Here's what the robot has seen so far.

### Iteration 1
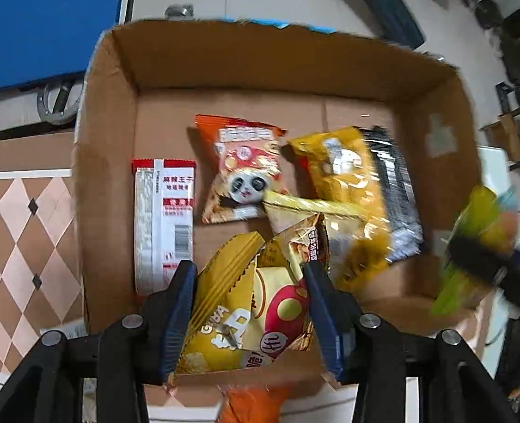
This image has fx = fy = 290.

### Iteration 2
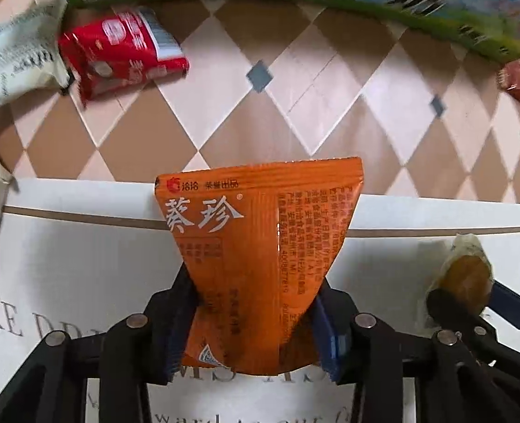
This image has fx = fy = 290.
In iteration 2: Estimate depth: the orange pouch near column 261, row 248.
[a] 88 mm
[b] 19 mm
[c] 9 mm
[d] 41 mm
[a] 88 mm
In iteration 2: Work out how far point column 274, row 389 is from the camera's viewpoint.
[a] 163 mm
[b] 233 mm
[a] 163 mm
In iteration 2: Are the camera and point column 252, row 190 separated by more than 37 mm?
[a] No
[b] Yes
[b] Yes
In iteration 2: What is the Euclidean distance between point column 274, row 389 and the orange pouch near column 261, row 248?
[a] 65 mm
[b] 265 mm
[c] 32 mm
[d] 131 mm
[d] 131 mm
